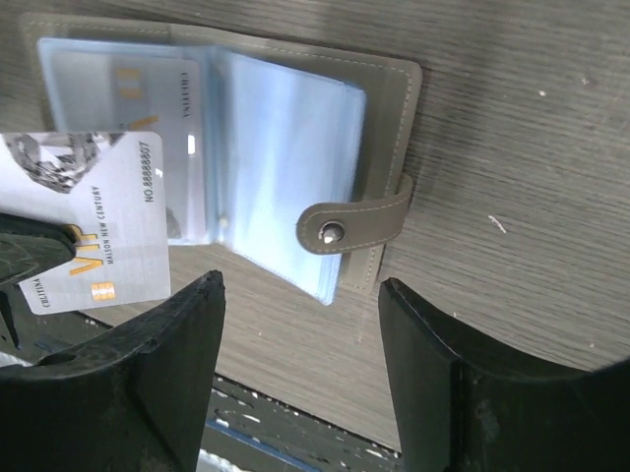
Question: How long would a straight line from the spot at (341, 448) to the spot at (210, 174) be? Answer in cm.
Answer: 21.1 cm

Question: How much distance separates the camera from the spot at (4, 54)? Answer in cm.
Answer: 21.4 cm

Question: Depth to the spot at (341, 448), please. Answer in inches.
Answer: 11.5 in

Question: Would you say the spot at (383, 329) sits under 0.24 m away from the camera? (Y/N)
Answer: Y

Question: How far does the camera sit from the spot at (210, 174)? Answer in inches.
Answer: 7.6 in

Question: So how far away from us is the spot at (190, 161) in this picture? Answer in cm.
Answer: 18.9 cm

